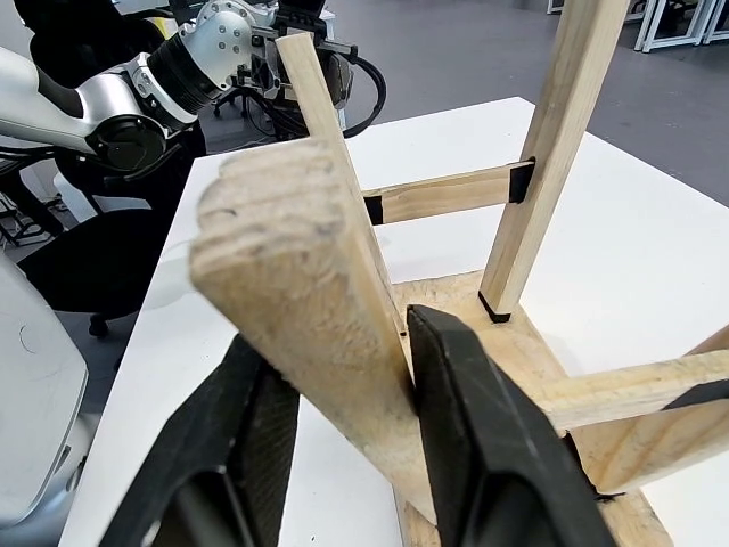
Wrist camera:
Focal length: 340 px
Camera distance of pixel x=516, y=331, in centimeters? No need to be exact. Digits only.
30
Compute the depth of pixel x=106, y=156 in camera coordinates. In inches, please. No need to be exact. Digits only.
13
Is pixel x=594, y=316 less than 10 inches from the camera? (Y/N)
N.
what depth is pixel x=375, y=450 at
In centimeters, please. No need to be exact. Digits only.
9
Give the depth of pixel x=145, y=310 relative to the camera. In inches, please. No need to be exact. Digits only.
16
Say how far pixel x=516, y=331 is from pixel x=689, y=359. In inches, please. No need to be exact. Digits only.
7
